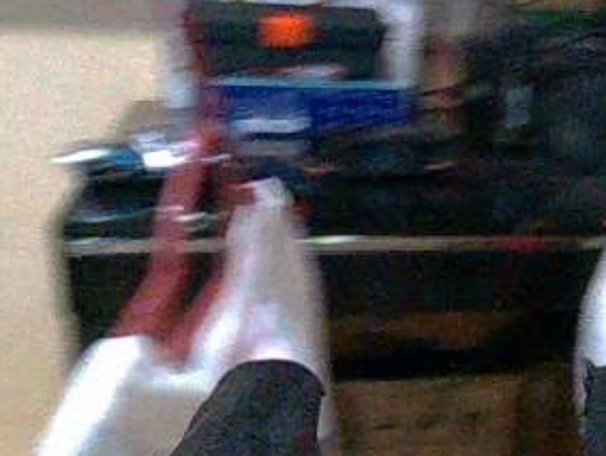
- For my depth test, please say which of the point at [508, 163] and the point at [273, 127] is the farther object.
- the point at [273, 127]
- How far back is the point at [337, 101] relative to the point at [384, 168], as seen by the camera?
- 19 centimetres
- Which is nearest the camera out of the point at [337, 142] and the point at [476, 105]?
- the point at [337, 142]
